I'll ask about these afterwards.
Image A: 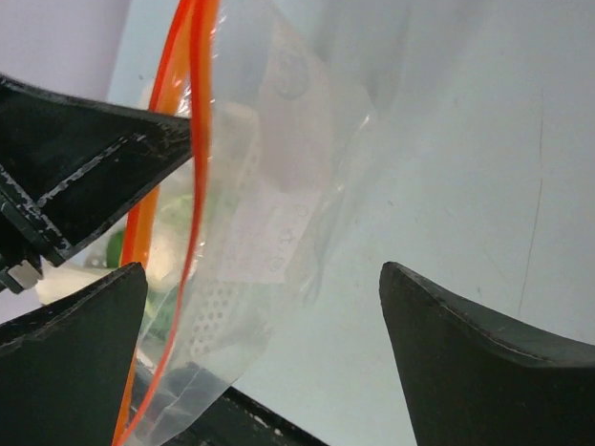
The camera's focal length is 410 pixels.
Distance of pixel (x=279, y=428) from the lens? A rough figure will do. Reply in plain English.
Somewhere near 430 mm.
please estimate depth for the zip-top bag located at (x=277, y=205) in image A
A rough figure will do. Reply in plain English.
It's 456 mm away.
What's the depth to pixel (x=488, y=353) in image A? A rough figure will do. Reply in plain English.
It's 81 mm away.
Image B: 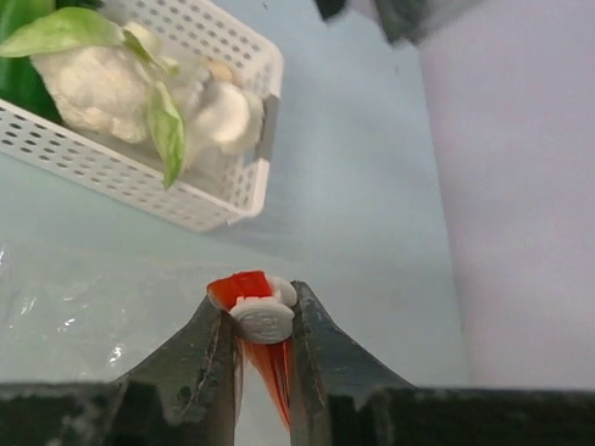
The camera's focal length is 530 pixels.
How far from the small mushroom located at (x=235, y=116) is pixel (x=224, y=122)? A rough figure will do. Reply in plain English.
About 12 mm, straight-line.
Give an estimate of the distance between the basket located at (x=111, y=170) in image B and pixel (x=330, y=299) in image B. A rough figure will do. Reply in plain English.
Around 294 mm, point to point.
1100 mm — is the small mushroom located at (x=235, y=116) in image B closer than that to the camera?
Yes.
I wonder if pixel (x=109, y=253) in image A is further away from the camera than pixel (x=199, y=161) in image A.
Yes.
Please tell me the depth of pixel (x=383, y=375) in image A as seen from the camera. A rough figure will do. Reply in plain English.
Somewhere near 379 mm.
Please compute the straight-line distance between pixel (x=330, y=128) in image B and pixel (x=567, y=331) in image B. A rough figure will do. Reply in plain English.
It's about 384 mm.
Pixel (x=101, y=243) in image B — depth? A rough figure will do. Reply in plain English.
447 mm, roughly.
